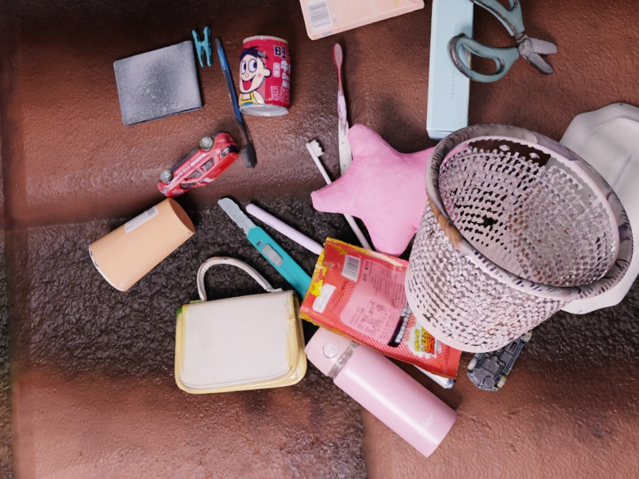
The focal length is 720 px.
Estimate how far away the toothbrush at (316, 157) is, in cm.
94.5
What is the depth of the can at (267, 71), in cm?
94.8
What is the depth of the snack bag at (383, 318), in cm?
88.4
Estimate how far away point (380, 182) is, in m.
0.861
